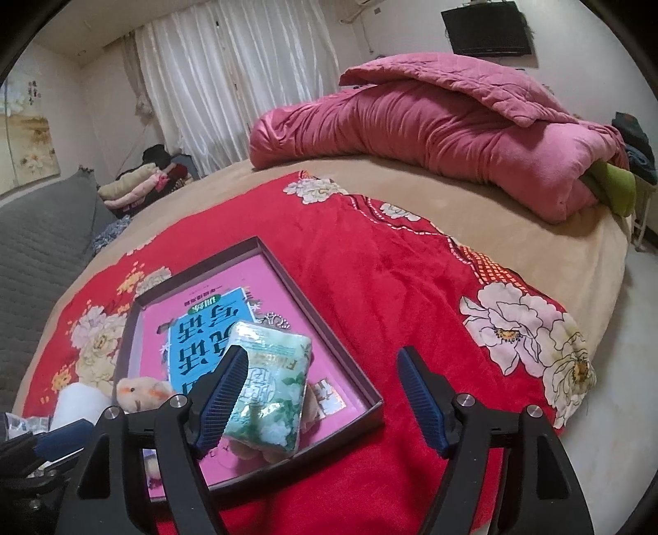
| closest to lens, the tissue pack near (269,395) or the spot at pixel (222,377) | the spot at pixel (222,377) |
| measured depth of the spot at pixel (144,346) | 10.2 inches |
| less depth (the spot at pixel (238,210) vs the spot at pixel (354,456)) | the spot at pixel (354,456) |
| the spot at pixel (349,407) depth | 6.4 inches |
| distance the spot at pixel (354,456) to the tissue pack near (269,395) | 2.6 inches |
| camera-to-spot at pixel (311,188) distance | 21.7 inches |
